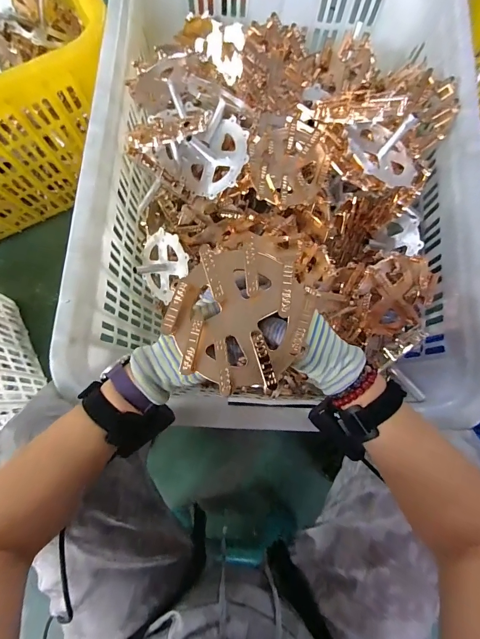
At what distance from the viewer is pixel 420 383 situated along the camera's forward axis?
1.714 ft

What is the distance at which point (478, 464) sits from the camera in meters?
0.359

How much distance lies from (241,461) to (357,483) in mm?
378

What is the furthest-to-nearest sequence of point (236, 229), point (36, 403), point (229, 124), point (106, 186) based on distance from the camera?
point (236, 229), point (229, 124), point (106, 186), point (36, 403)

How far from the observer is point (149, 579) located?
1.331ft

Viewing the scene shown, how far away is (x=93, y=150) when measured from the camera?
0.489 meters

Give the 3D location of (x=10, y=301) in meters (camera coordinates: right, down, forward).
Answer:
(-0.554, -0.044, 0.810)

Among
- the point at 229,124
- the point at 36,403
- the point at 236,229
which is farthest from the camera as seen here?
the point at 236,229

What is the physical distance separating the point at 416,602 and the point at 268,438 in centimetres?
45.1

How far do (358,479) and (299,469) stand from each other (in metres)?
0.307

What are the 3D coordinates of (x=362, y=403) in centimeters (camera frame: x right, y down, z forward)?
(12.2, 8.4, 33.4)

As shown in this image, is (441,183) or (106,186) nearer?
(106,186)

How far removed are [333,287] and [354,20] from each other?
1.924ft

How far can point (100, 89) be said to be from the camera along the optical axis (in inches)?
19.42

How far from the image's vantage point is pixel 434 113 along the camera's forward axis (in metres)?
0.541

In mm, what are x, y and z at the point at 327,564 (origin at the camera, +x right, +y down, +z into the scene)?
(109, 305, 418)

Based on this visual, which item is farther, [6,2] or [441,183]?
[6,2]

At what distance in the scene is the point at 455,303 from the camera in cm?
50.5

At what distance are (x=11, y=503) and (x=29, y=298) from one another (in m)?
0.732

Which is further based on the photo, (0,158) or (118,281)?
(0,158)

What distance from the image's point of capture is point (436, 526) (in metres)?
0.308

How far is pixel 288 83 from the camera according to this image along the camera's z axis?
0.591 m

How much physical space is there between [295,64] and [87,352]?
1.976 ft
